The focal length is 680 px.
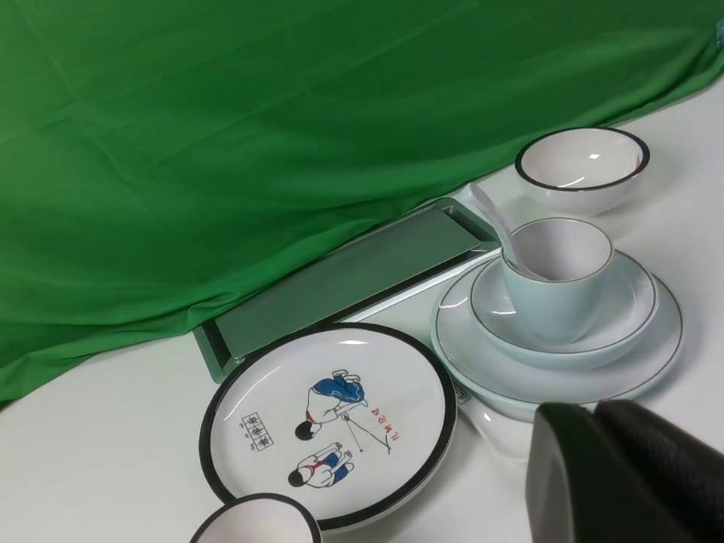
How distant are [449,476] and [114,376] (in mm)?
323

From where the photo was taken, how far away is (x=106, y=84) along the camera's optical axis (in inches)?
21.34

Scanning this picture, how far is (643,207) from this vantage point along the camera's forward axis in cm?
65.1

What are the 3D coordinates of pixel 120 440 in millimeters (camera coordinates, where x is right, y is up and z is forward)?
(-198, -138, 547)

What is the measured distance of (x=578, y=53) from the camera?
72.5cm

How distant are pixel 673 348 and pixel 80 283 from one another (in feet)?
1.60

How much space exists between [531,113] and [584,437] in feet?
2.21

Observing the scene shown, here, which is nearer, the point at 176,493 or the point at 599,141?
the point at 176,493

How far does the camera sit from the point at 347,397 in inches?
20.64

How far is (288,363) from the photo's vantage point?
1.827 ft

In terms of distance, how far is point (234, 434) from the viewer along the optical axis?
1.681ft

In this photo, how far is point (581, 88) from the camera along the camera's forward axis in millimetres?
746

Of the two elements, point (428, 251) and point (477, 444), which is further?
point (428, 251)

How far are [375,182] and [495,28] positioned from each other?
0.18 metres

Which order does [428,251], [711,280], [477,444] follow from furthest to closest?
[428,251] → [711,280] → [477,444]

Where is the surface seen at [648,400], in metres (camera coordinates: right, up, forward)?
(0.196, -0.089, 0.483)

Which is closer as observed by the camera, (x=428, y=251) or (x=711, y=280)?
(x=711, y=280)

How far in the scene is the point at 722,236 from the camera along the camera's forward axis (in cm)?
60.0

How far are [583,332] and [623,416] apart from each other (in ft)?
1.29

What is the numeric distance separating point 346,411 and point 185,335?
0.660ft

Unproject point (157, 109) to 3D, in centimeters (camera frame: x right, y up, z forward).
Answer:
(-17.2, 13.6, 56.6)

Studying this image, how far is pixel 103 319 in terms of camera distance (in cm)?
62.4

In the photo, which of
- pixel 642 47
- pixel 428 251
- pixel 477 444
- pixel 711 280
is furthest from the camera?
pixel 642 47
